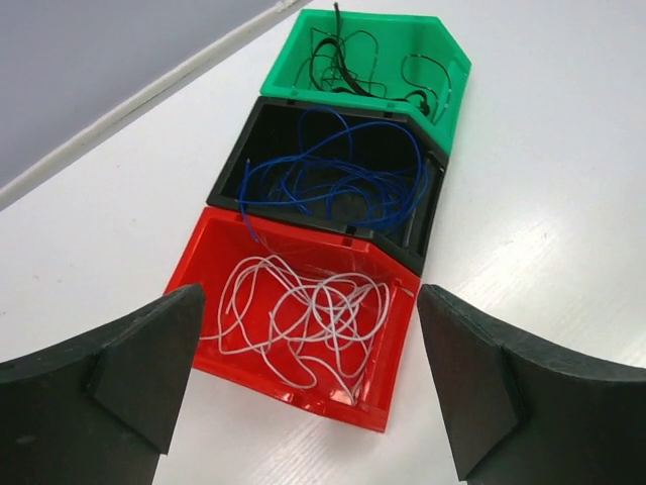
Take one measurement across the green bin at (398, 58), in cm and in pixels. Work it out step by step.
Physical size ≈ 18.1 cm
Edge pixels: (289, 36), (463, 93)
Size in the image = √((463 − 289)² + (93 − 36)²) = 183 px
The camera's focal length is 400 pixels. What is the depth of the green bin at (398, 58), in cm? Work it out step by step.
Depth = focal length × physical size / size in the image = 400 × 18.1 / 183 = 39.6 cm
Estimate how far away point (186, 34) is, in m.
0.506
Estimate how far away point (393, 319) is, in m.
0.296
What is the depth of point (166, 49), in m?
0.504
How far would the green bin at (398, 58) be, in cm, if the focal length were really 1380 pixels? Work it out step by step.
Depth = focal length × physical size / size in the image = 1380 × 18.1 / 183 = 136.5 cm
